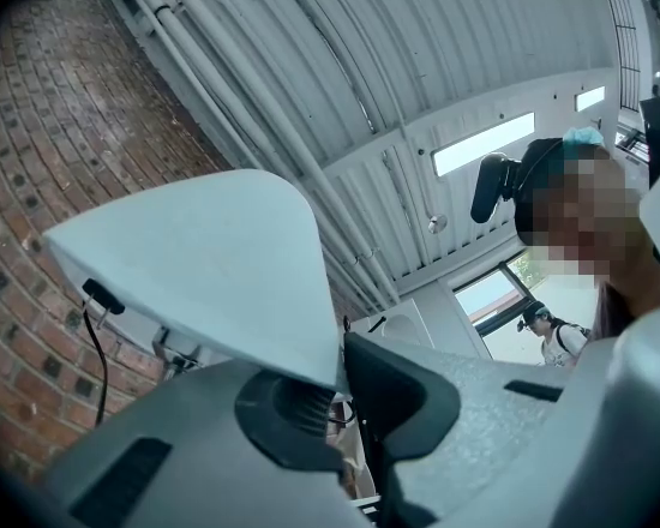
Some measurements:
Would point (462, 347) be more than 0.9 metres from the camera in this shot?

yes

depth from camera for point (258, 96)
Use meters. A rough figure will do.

approximately 0.7 metres

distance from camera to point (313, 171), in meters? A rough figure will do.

approximately 1.0 metres

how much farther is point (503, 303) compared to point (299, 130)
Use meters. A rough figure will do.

approximately 0.7 metres

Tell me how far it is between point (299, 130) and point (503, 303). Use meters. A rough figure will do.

approximately 3.1 metres

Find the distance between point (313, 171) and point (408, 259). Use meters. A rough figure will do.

approximately 1.8 metres

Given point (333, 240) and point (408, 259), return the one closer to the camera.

point (333, 240)

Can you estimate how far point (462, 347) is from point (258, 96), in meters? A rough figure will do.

approximately 2.8 metres

